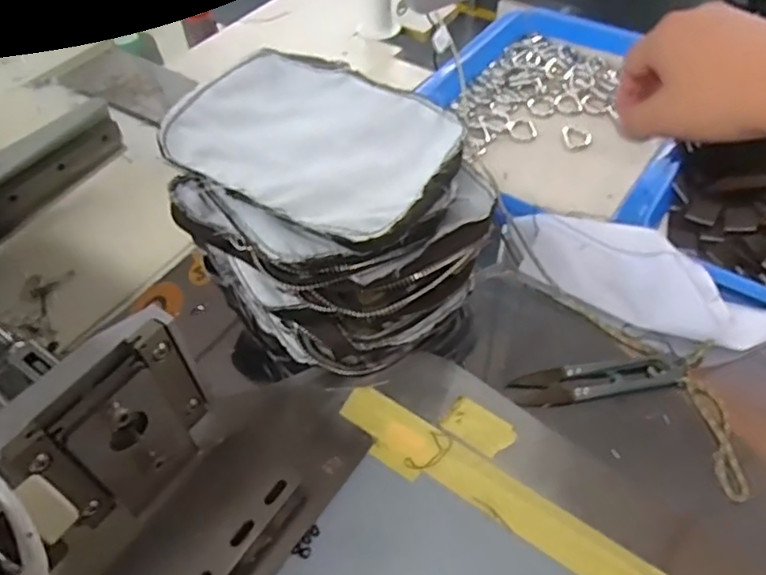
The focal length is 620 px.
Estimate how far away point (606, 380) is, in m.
0.369
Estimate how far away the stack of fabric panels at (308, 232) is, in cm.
37.0
